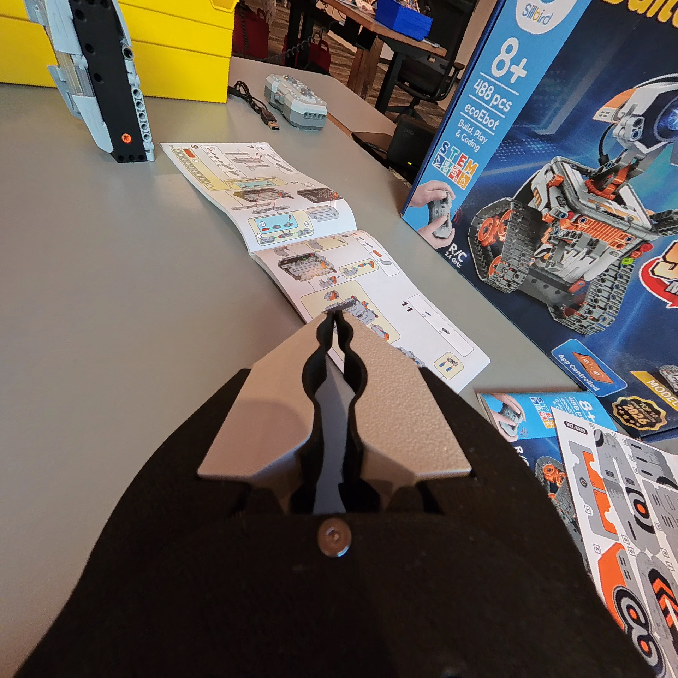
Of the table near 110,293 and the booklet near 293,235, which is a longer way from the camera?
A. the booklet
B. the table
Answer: A. the booklet
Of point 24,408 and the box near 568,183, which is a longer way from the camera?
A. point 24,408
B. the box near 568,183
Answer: B. the box near 568,183
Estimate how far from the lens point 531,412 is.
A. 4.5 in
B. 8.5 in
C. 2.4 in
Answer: B. 8.5 in
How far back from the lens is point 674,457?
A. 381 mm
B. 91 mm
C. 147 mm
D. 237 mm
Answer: D. 237 mm
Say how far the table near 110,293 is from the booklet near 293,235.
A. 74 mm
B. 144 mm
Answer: B. 144 mm
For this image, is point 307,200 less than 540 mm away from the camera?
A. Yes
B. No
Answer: A. Yes
